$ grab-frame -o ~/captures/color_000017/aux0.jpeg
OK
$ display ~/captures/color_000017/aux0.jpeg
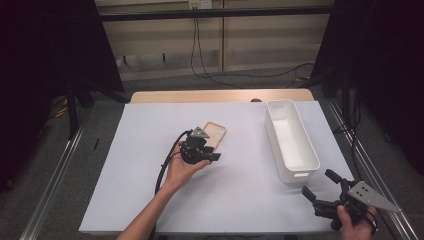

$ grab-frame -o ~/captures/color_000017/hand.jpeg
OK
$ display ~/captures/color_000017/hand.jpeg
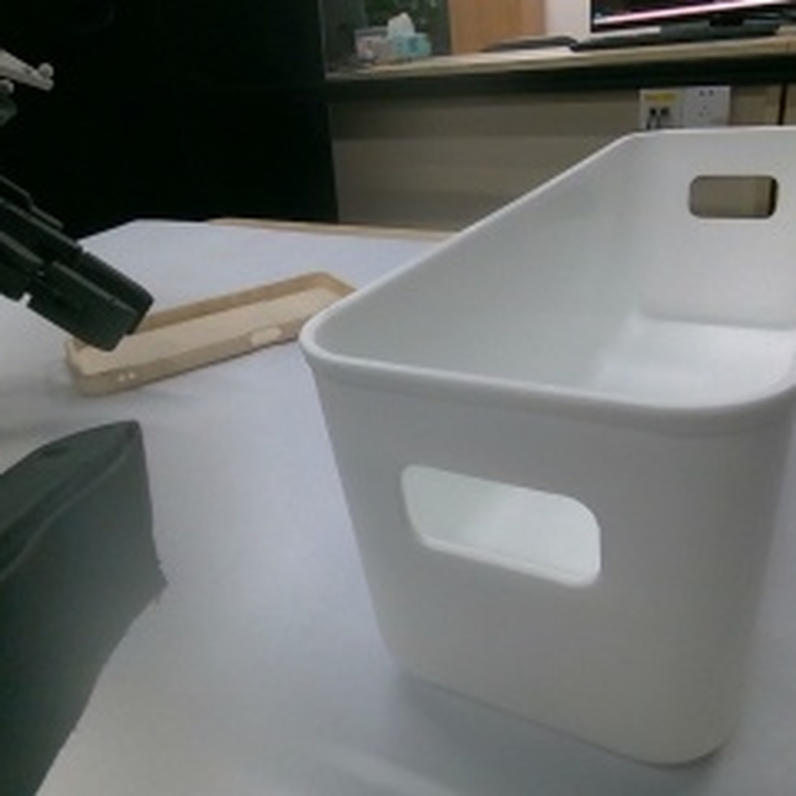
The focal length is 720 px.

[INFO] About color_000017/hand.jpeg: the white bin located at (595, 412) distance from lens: 11.5 centimetres
